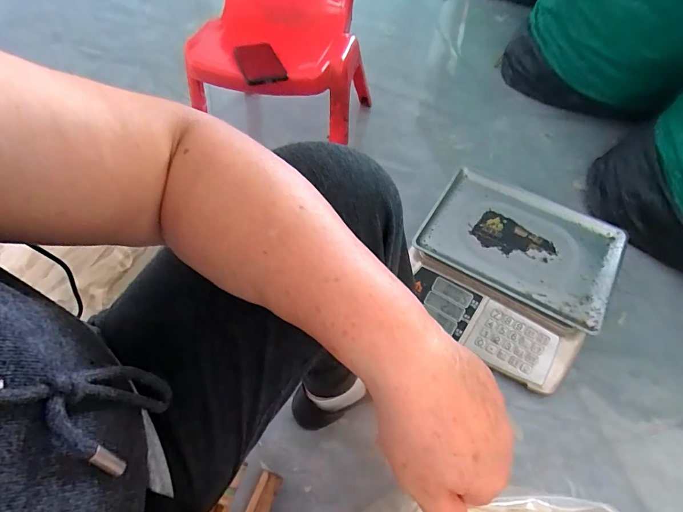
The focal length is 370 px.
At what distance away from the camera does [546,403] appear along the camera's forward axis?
2.099 feet

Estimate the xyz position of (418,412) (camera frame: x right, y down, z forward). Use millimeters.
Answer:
(37, 75, 175)

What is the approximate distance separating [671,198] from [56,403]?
0.942 metres

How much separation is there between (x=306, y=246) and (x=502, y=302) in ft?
1.833

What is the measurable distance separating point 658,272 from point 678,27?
20.62 inches

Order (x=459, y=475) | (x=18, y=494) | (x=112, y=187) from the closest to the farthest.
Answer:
(x=18, y=494)
(x=459, y=475)
(x=112, y=187)

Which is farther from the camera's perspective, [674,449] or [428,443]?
[674,449]

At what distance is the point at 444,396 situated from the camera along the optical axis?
17.9 centimetres

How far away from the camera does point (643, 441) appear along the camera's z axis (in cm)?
61.5

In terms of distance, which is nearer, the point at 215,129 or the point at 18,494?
the point at 18,494

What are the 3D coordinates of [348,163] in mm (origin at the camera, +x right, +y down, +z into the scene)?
(6, -76, 297)

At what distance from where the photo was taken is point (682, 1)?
74.6cm

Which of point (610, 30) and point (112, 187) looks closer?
point (112, 187)

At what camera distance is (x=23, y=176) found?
0.173 meters

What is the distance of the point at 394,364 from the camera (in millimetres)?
177

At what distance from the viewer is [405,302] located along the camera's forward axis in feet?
0.634

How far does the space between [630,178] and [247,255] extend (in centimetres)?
87.9

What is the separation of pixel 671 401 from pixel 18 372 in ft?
2.900

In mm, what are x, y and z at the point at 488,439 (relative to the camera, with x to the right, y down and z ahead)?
(77, 96, 191)

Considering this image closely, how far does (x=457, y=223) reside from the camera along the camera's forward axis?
71.5 centimetres

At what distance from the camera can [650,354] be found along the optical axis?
0.678 metres

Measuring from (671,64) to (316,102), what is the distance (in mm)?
814

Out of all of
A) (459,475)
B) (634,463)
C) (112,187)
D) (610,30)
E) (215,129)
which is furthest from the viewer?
(610,30)
